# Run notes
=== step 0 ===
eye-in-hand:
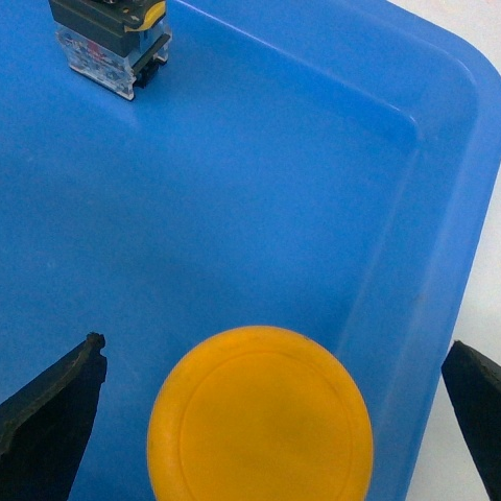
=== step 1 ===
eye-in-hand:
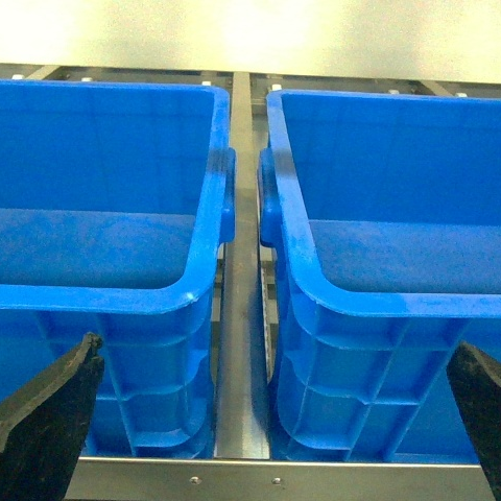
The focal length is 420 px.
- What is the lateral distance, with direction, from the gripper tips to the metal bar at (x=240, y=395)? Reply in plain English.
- The arm's lateral step to align the jaws with the metal bar at (x=240, y=395) is 0.8cm to the left.
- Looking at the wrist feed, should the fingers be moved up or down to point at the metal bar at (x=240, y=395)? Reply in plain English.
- Pointing the TCP at the metal bar at (x=240, y=395) means moving it in the image down.
